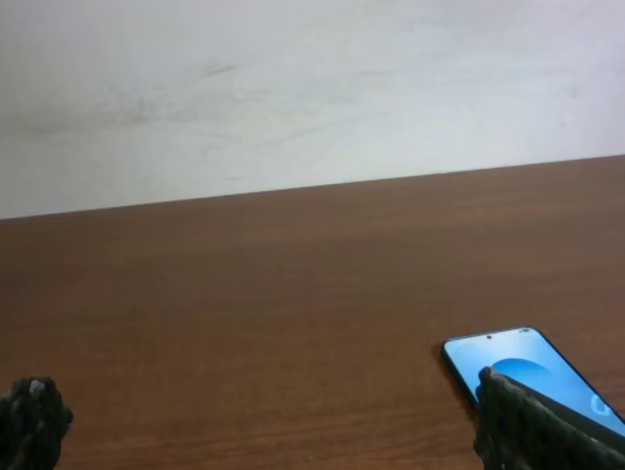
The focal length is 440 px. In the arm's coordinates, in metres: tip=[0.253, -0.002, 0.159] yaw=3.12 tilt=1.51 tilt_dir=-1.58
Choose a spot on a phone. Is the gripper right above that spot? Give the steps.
Phone: at (514, 351)
Going straight down, the gripper lands: below the image
Gap right in the image ≈ 0.157 m
Gap up in the image ≈ 0.170 m
Image right, in the arm's axes = (cos(yaw), sin(yaw)) = (cos(3.12), sin(3.12)) = (-1.000, 0.022)
Image up, in the arm's axes = (-sin(yaw), cos(yaw)) = (-0.022, -1.000)
Move = gap right × image right + gap up × image up = 0.157 × (-1.000, 0.022) + 0.170 × (-0.022, -1.000) = (-0.161, -0.167) m
New position = tip + move = (0.253, -0.002) + (-0.161, -0.167) = (0.092, -0.169) m
Distance to move = √((-0.161)² + (-0.167)²) = 0.232 m
Lined up (within 0.02 m)? 0.232 ≥ 0.02, so no
